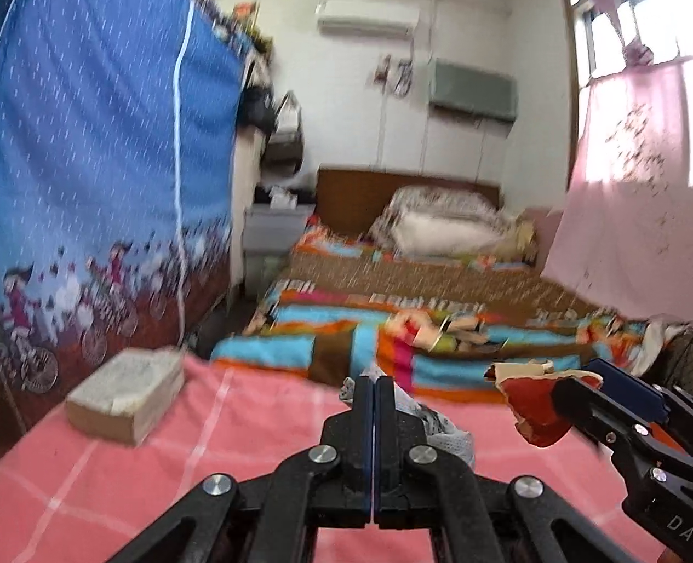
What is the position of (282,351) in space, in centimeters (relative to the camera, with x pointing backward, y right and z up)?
(-58.7, -11.6, -12.4)

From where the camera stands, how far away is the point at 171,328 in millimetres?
1087

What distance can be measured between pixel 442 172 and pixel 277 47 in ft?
5.645

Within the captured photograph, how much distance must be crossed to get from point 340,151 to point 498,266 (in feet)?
4.784

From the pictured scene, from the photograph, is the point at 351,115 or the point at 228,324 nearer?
the point at 228,324

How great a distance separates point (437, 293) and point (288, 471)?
1.206 m

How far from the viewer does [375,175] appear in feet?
7.871

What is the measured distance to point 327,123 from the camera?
7.901 feet

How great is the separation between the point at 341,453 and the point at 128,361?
1.117ft

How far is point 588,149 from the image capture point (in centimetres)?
137.5

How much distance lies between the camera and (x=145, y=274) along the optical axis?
0.901m

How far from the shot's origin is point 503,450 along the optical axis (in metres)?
0.256

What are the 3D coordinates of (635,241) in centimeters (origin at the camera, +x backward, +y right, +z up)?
(-105.7, 124.5, 20.2)

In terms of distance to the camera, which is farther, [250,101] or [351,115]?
[351,115]

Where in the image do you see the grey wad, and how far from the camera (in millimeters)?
(433, 420), 129 millimeters

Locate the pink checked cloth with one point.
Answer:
(104,503)

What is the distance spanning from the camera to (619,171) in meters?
1.158

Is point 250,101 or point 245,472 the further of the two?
point 250,101

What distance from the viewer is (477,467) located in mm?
234
